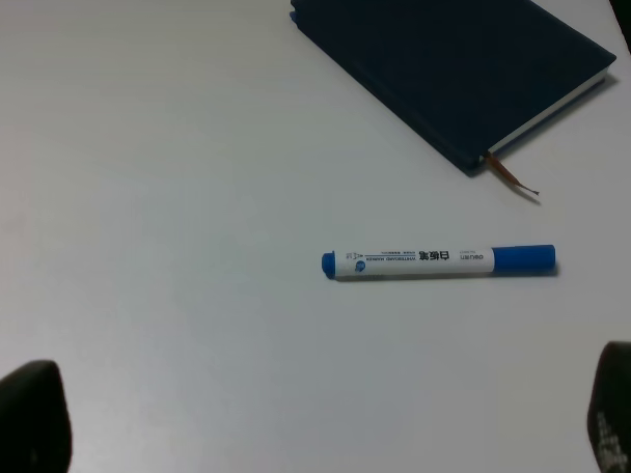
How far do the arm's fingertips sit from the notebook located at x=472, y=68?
Approximately 40.2 cm
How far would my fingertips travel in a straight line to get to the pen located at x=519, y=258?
Approximately 29.2 cm
